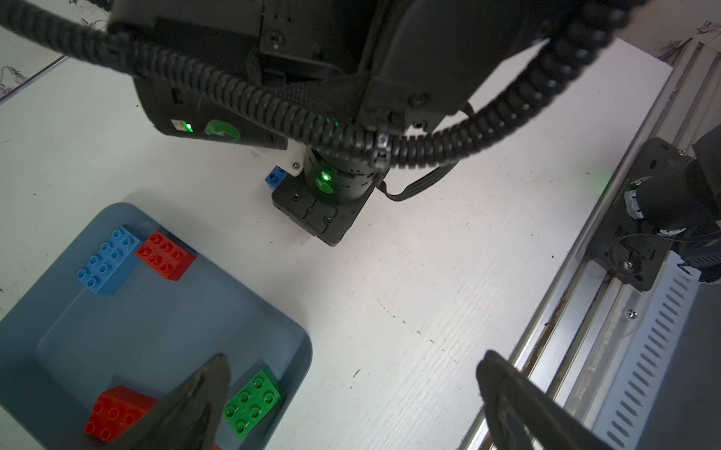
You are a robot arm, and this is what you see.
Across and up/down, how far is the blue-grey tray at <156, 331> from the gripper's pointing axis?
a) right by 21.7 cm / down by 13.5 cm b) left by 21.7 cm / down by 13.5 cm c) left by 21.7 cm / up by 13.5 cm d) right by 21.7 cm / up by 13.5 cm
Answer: b
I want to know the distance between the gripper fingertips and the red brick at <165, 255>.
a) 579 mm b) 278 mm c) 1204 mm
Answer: b
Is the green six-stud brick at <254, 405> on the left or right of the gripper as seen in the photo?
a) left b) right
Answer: a
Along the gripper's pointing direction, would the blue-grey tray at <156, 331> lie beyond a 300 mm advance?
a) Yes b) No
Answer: b
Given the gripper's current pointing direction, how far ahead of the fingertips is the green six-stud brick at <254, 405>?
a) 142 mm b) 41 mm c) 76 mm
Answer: c
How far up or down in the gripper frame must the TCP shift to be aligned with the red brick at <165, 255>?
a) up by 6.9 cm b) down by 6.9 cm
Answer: b
